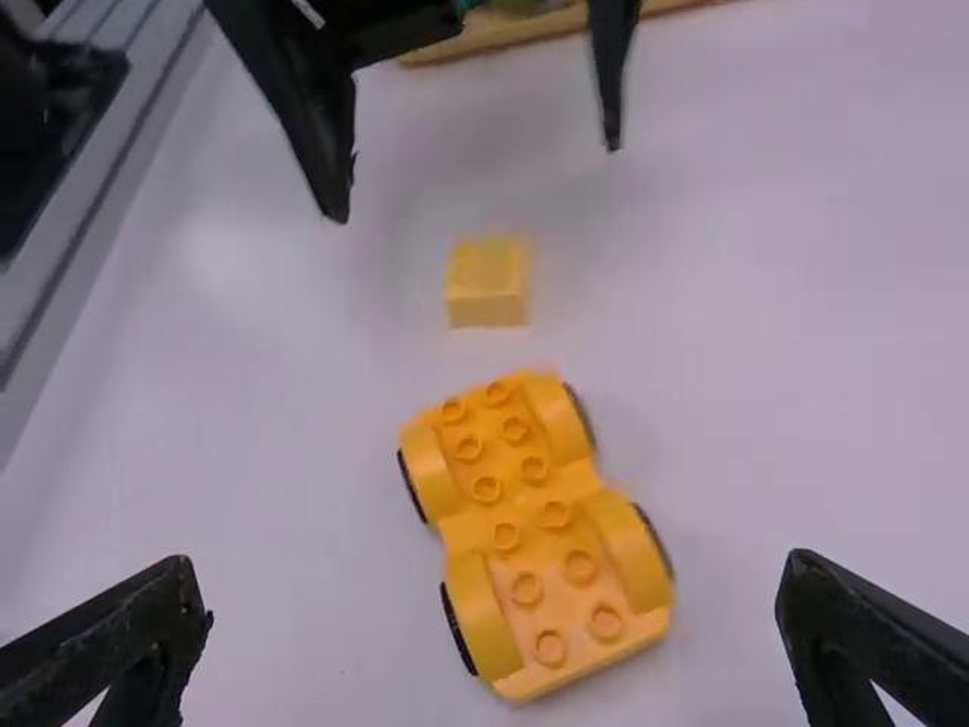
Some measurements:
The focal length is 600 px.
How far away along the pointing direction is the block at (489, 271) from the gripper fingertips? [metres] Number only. 0.170
